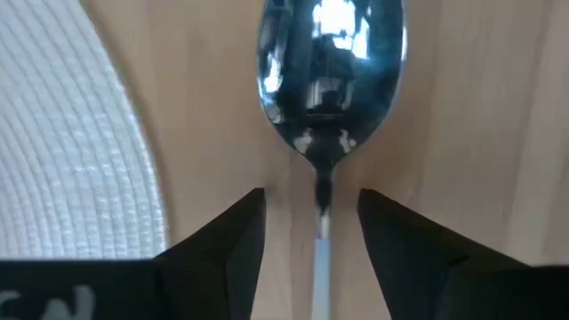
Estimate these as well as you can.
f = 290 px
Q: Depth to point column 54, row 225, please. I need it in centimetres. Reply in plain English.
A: The distance between the lens and point column 54, row 225 is 11.6 cm.
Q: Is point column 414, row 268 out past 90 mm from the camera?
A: No
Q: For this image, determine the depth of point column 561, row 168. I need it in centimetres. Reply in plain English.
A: From where the picture was taken, point column 561, row 168 is about 10.2 cm away.
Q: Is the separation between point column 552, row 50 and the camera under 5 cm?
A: No
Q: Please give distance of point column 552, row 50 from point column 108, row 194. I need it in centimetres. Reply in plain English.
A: A string stretched from point column 552, row 50 to point column 108, row 194 would measure 16.9 cm.
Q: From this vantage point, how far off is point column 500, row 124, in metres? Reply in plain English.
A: Point column 500, row 124 appears at a camera distance of 0.102 m.
